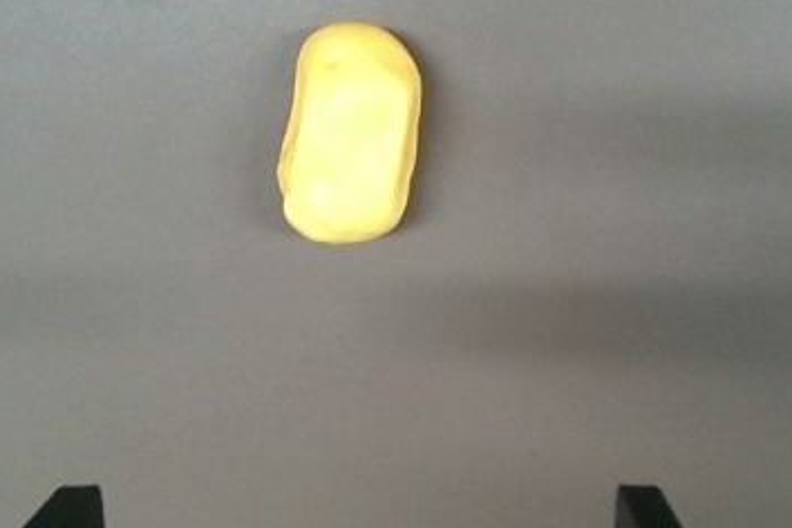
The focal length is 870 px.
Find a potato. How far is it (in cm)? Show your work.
Position in the image: (350, 137)
Opposite edges: (332, 243), (373, 25)
Size in the image = √((373 - 332)² + (243 - 25)²) = 222 px
Physical size ≈ 9.0 cm
Depth = focal length · physical size / size in the image = 870 · 9.0 / 222 = 35.3 cm
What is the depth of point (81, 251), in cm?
40.9
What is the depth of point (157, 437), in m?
0.423
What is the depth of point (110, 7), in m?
0.388
